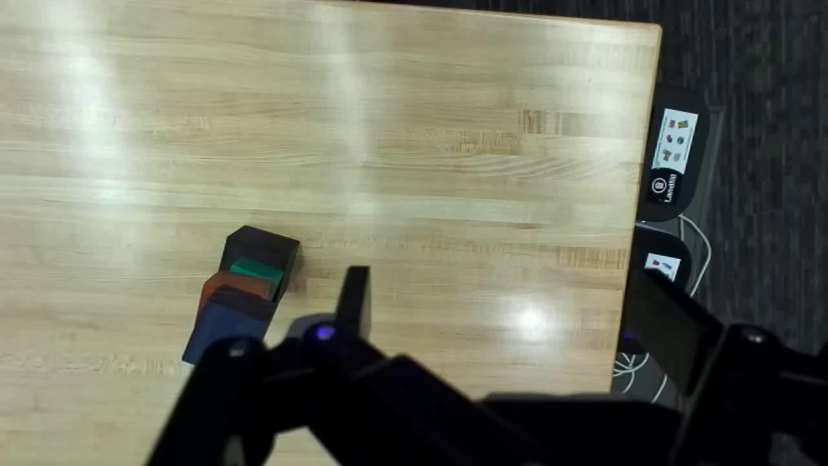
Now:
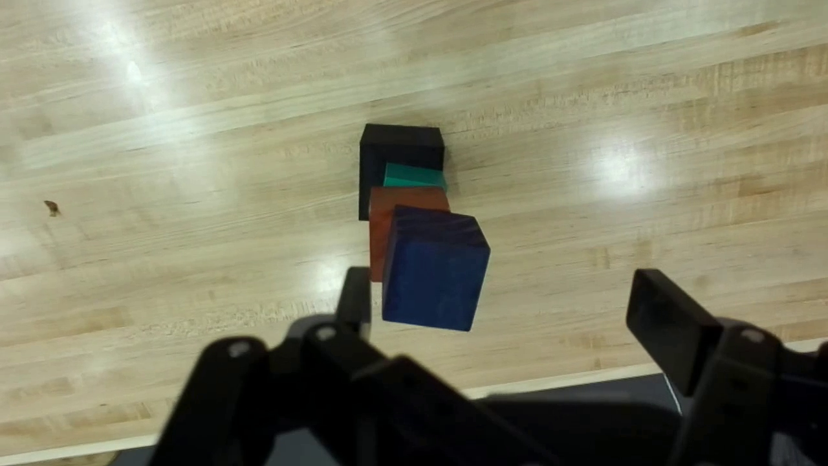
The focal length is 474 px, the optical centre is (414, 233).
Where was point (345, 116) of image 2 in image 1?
[230, 215]
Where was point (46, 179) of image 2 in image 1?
out of view
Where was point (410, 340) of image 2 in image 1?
hidden
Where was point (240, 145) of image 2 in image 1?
[140, 218]
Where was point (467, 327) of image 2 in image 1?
hidden
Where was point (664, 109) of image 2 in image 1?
[464, 265]
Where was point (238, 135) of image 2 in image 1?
[141, 210]
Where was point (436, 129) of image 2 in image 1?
[296, 241]
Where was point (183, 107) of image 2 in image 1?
[103, 179]
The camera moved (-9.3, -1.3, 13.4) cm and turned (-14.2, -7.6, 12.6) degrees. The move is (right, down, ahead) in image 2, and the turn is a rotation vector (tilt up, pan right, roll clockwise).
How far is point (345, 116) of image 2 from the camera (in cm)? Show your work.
In image 1: (230, 215)
Lens distortion: small
Corrected for the turn = (230, 215) rotated by (14.2, 7.6, -12.6) degrees = (282, 132)
Disparity in x = 282 - 345 = -63 px
Pixels from centre = 282 - 414 = -132 px
Depth = (focal length * move right - pixels from centre * move ahead) / disparity = (474 * (-9.3) - (-132) * 13.4) / (-63) = (-4408.2 - (-1768.8)) / (-63) = -2639.4 / (-63) = 41.9 cm
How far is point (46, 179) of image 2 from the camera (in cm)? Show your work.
In image 1: out of view, so can't triangulate
Estimated depth: about 44.7 cm
